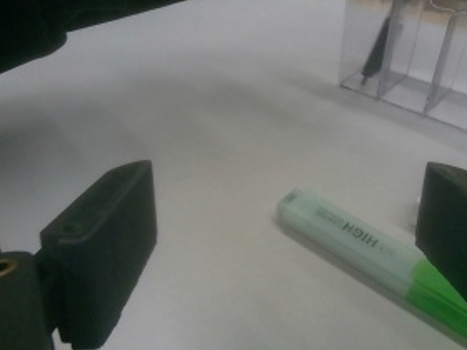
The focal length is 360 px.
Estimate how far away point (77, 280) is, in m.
0.063
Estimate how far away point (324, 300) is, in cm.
17.9
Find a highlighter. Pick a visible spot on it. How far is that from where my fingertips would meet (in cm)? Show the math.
Where the fingertips would meet: pixel (281, 184), depth ≈ 11.2 cm
Highlighter: pixel (387, 260), depth ≈ 17.8 cm
Forward = object depth - fingertip depth = 17.8 - 11.2 = 6.6 cm
Right of the fingertips ≈ 5.8 cm
Down from the fingertips ≈ 4.3 cm
Total distance = sqrt(forward^2 + right^2 + down^2) = sqrt(6.6^2 + 5.8^2 + 4.3^2) = 9.8 cm
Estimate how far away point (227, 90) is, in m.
0.342
